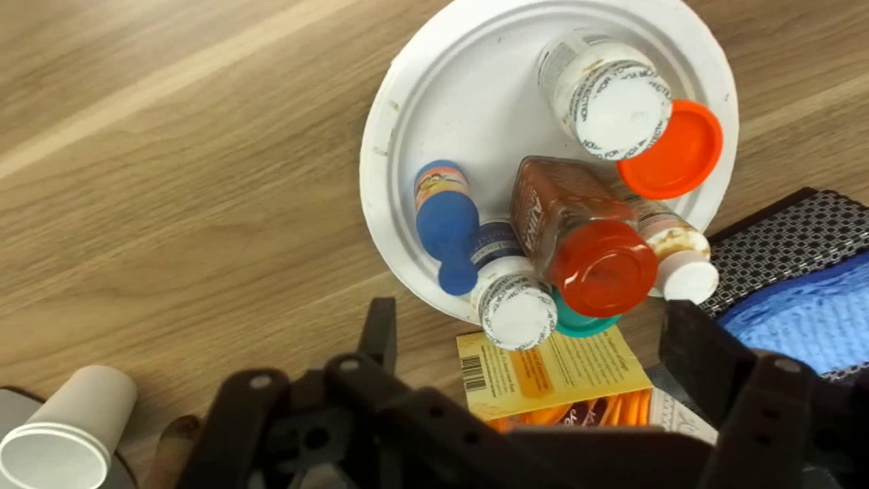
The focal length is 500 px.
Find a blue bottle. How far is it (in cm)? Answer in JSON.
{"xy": [448, 216], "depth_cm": 25.5}
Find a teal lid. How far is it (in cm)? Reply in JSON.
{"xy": [578, 327], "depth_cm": 27.7}
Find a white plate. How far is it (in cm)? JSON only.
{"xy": [459, 111], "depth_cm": 28.5}
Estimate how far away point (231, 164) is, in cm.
29.2
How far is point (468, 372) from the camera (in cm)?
33.1
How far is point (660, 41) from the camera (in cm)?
26.0
